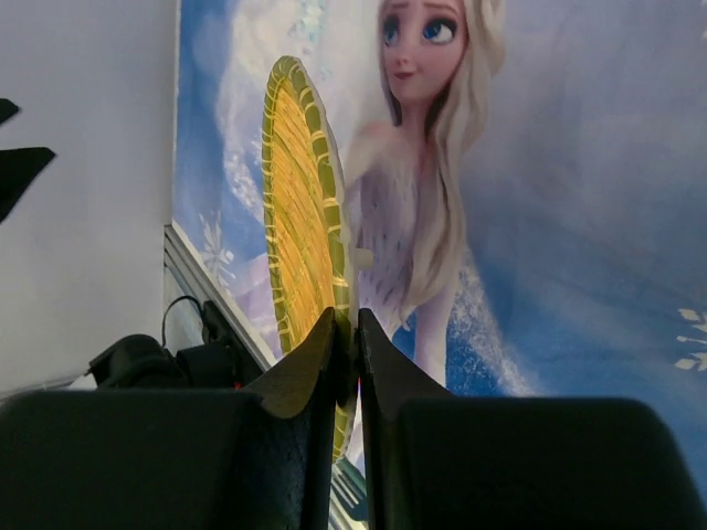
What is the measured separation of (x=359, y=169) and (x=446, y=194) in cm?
8.2

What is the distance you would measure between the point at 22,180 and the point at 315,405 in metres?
0.432

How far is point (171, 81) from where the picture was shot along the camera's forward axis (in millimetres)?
635

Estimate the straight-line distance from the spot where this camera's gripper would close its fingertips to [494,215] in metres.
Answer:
0.107

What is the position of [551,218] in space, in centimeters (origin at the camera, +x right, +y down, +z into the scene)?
(8.7, -2.1, 19.1)

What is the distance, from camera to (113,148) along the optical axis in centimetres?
63.4

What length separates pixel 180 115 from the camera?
1.941ft

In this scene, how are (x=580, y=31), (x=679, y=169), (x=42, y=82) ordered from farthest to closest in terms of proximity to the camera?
(x=42, y=82)
(x=580, y=31)
(x=679, y=169)

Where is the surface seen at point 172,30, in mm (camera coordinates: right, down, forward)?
(-257, -331, 604)

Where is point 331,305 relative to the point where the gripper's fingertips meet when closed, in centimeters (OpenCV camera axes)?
(-0.6, -0.3, 1.3)

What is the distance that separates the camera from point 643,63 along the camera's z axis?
0.513 ft

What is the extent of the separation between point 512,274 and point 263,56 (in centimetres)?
30.5

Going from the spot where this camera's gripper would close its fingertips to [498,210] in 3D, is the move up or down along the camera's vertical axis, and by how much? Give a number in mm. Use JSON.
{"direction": "up", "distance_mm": 45}

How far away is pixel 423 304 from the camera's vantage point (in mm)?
269

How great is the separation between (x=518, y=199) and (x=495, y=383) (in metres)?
0.096

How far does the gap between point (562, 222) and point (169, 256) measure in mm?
679

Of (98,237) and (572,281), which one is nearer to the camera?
(572,281)

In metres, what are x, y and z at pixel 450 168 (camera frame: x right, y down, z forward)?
(0.052, -0.053, 0.236)

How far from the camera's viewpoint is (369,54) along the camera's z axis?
0.275m

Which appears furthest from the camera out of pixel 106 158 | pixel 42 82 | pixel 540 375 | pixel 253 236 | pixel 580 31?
pixel 106 158

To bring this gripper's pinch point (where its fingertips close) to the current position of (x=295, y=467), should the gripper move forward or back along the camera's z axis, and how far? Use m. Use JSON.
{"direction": "back", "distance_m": 0.094}

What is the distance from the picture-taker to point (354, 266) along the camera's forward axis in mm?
129

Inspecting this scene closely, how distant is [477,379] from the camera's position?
0.235 meters

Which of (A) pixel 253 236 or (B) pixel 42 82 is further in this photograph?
(B) pixel 42 82

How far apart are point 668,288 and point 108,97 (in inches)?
26.89

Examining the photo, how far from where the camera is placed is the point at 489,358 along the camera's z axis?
0.227 meters
